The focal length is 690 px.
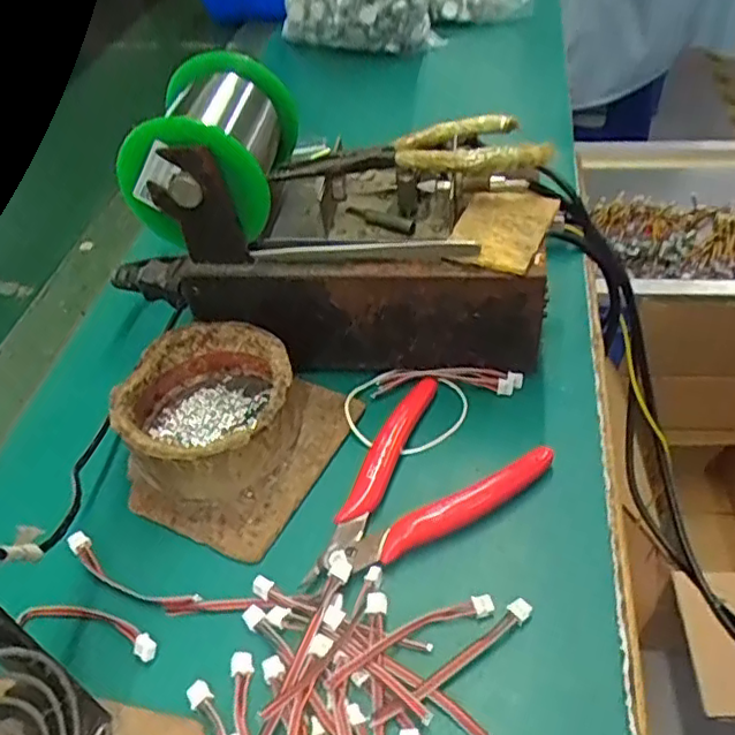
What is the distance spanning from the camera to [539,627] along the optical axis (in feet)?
0.885

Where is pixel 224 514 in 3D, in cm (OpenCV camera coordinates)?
(-6.6, 6.8, 31.6)

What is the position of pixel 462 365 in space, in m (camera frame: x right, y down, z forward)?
(0.049, -0.001, 0.358)

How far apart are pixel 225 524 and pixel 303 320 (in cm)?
10.8

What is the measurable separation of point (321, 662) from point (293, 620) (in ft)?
0.075

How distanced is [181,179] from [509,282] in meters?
0.155

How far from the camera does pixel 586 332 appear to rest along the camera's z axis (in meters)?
0.378

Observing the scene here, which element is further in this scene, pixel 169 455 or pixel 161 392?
pixel 161 392

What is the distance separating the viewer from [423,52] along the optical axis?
2.219ft

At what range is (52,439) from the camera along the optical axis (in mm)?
364

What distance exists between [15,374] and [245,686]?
0.781ft

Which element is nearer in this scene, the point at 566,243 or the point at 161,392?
the point at 161,392

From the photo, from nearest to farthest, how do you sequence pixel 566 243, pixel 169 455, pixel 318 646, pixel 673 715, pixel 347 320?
pixel 318 646 → pixel 169 455 → pixel 347 320 → pixel 566 243 → pixel 673 715

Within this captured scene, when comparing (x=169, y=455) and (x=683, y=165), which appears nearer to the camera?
(x=169, y=455)

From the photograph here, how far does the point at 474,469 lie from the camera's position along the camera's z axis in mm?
325

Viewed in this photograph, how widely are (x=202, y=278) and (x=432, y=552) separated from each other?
0.170m

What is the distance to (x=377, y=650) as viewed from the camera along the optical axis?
261mm

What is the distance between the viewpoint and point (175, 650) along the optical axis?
275 millimetres

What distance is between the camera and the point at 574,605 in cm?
27.7

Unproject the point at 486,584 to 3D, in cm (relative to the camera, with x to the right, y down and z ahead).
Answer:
(4.9, 9.0, 28.6)

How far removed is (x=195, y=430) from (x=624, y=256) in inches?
31.82

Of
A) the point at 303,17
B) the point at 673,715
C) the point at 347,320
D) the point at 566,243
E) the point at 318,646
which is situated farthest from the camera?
the point at 673,715

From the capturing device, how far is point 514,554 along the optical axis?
0.296 m
